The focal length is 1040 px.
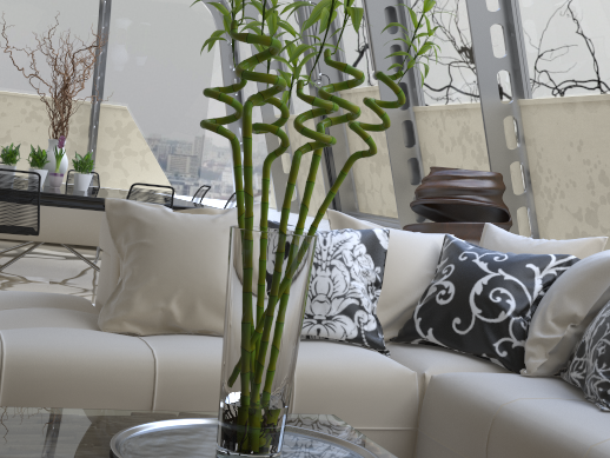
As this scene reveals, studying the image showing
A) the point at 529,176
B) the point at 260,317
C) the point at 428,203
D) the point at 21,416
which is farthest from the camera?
the point at 529,176

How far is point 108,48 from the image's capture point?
40.1 ft

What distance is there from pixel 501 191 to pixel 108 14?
756cm

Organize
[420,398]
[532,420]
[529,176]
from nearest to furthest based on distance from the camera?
1. [532,420]
2. [420,398]
3. [529,176]

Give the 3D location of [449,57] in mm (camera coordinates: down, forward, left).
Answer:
(-1241, 7443, -1042)

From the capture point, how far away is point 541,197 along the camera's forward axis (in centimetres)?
656

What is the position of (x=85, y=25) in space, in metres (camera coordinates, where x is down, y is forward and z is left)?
(-2.37, 12.13, 2.56)

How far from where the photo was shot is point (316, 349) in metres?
3.68

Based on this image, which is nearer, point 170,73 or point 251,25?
point 251,25

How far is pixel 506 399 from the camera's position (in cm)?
323

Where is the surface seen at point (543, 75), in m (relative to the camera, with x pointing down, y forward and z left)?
(-0.95, 6.36, -1.48)

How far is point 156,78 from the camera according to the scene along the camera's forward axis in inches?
488

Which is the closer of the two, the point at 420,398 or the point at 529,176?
the point at 420,398

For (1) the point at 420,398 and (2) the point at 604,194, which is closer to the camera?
(1) the point at 420,398

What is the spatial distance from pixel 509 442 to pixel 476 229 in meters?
2.58

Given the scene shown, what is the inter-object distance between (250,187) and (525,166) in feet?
15.1

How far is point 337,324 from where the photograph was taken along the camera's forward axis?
3.81 metres

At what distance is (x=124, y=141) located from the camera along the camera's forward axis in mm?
12553

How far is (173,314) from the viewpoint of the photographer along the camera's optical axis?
3.68 metres

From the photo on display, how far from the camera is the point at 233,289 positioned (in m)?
2.36

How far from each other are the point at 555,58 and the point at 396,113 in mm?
1982

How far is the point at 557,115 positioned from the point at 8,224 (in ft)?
15.3

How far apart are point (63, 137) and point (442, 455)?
6.80 meters
